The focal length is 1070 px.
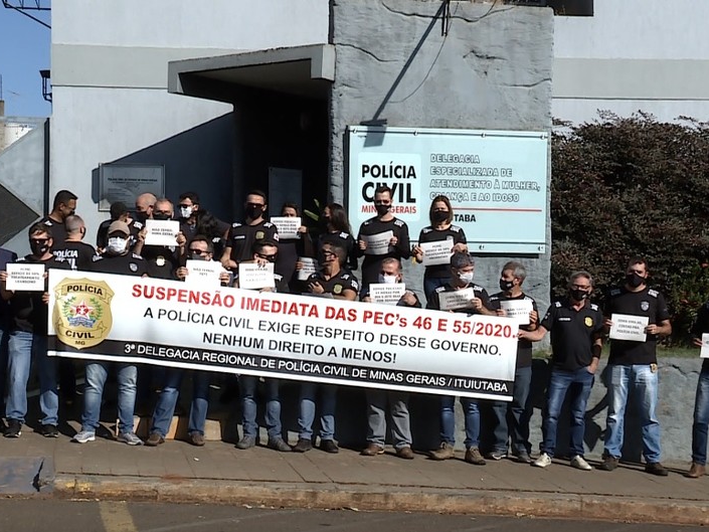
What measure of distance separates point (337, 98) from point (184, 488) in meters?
5.15

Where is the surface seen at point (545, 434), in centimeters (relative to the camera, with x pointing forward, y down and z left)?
(1021, 160, -181)

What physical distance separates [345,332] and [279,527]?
2626 mm

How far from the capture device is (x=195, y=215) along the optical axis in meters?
11.3

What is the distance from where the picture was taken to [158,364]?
382 inches

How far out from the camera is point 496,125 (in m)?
12.0

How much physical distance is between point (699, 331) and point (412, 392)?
2.80m

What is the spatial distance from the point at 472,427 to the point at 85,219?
797cm

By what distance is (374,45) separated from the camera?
38.9 ft

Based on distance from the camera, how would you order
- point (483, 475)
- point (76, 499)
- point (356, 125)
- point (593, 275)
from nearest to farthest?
point (76, 499), point (483, 475), point (356, 125), point (593, 275)

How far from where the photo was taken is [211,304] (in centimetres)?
981

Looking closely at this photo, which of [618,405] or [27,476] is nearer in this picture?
[27,476]

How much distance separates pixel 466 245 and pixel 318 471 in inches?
108

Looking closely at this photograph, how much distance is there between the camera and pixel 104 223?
1099 centimetres

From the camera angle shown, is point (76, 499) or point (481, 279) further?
point (481, 279)

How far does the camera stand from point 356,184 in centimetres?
1174

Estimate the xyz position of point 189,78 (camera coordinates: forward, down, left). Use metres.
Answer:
(13.68, -2.40, 2.11)

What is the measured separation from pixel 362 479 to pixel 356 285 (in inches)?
77.3

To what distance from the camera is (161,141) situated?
16.1m

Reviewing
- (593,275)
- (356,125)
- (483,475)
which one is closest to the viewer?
(483,475)

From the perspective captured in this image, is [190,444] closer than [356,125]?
Yes

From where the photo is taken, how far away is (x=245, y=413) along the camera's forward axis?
9.96 metres

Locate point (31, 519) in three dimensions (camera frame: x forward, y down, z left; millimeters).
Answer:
(7373, 1756, 2236)
